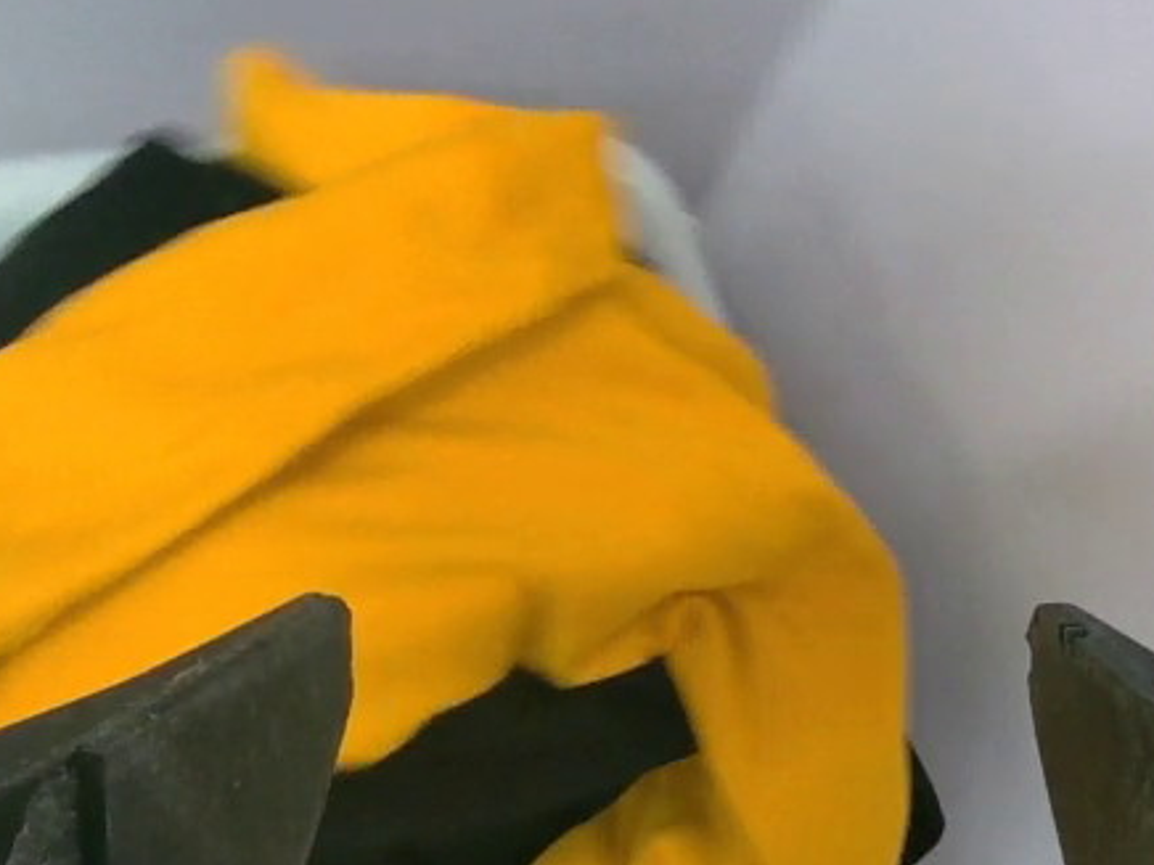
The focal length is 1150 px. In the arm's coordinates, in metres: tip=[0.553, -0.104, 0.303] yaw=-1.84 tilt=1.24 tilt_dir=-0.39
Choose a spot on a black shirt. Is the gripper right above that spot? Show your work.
Black shirt: pixel (488, 805)
Spot straight below the gripper: (508, 755)
Error right in the image ≈ -0.004 m
Error up in the image ≈ -0.012 m
Image right, in the arm's axes = (cos(yaw), sin(yaw)) = (cos(-1.84), sin(-1.84)) = (-0.266, -0.964)
Image up, in the arm's axes = (-sin(yaw), cos(yaw)) = (0.964, -0.266)
Move = error right * image right + error up * image up = -0.004 * (-0.266, -0.964) + (-0.012) * (0.964, -0.266) = (-0.011, 0.007) m
Target = tip + move = (0.553, -0.104) + (-0.011, 0.007) = (0.542, -0.097) m
Length of the move = sqrt((-0.011)^2 + 0.007^2) = 0.013 m
Lined up (within 0.02 m)? 0.013 < 0.02, so yes
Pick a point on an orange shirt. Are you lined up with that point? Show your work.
Orange shirt: pixel (459, 382)
Spot straight below the gripper: (508, 755)
Error right in the image ≈ -0.023 m
Error up in the image ≈ 0.077 m
Image right, in the arm's axes = (cos(yaw), sin(yaw)) = (cos(-1.84), sin(-1.84)) = (-0.266, -0.964)
Image up, in the arm's axes = (-sin(yaw), cos(yaw)) = (0.964, -0.266)
Move = error right * image right + error up * image up = -0.023 * (-0.266, -0.964) + 0.077 * (0.964, -0.266) = (0.080, 0.002) m
Target = tip + move = (0.553, -0.104) + (0.080, 0.002) = (0.633, -0.102) m
Length of the move = sqrt(0.080^2 + 0.002^2) = 0.080 m
Lined up (within 0.02 m)? 0.080 >= 0.02, so no
